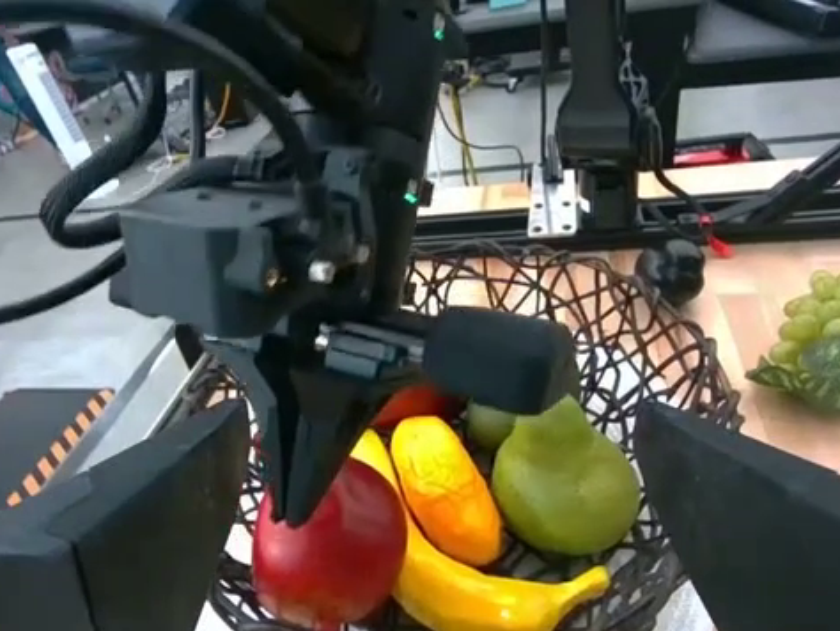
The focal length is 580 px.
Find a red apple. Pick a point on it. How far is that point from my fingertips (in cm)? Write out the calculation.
Where the fingertips would meet: at (446, 424), depth ~ 11.0 cm
Red apple: at (332, 539), depth ~ 24.8 cm
Ahead = object depth - fingertip depth = 24.8 - 11.0 = 13.8 cm
Right of the fingertips ~ -3.6 cm
Down from the fingertips ~ 7.4 cm
Distance = sqrt(ahead**2 + right**2 + down**2) = sqrt(13.8**2 + (-3.6)**2 + 7.4**2) = 16.1 cm
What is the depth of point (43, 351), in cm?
232.3
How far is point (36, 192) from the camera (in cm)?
376.2
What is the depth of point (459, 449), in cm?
34.1
